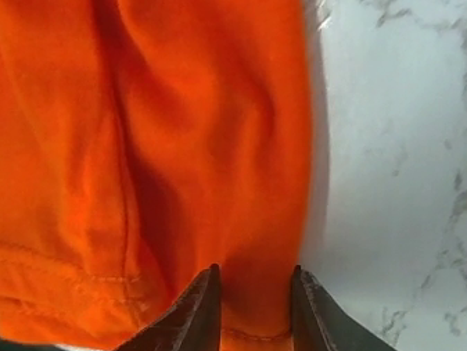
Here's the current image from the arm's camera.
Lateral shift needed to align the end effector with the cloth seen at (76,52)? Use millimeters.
48 mm to the left
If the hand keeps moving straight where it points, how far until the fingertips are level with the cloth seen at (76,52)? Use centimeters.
4.7 cm
